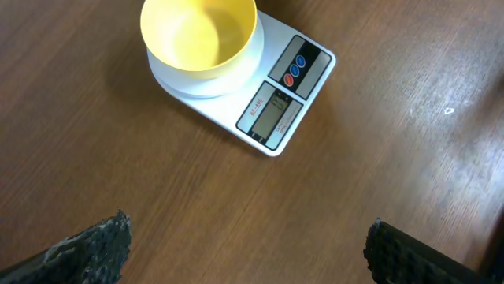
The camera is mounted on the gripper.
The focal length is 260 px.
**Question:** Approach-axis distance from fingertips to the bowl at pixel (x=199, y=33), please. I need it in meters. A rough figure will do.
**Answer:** 0.26 meters.

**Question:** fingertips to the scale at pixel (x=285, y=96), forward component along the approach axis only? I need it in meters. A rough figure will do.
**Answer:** 0.23 meters.

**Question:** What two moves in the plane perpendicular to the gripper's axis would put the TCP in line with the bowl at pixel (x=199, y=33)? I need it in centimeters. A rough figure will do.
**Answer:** Left: 6 centimeters, then up: 6 centimeters.

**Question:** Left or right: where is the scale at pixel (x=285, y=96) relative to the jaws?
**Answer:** Right.

